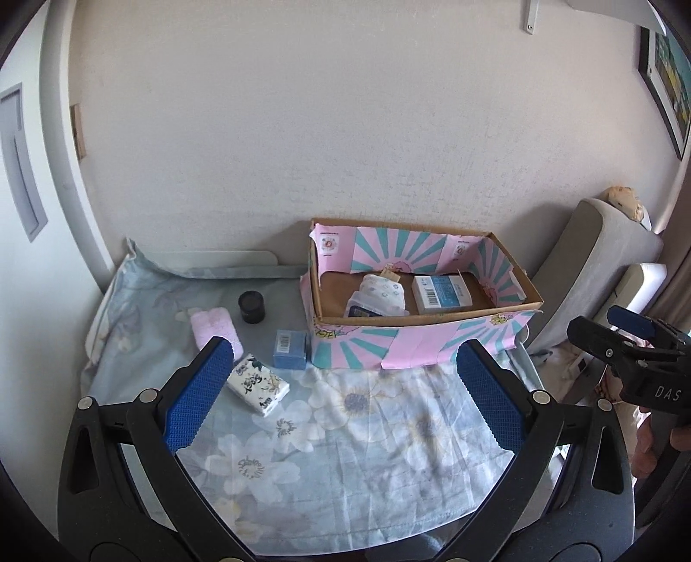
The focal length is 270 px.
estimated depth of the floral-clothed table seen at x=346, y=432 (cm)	27.0
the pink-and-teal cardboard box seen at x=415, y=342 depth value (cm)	30.6
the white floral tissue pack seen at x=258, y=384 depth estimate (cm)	27.6
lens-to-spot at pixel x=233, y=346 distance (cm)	29.2
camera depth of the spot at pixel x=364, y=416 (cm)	28.9
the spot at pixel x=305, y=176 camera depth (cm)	33.3
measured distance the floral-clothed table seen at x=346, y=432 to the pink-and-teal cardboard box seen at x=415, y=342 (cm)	13.6
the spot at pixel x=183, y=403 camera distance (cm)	6.4
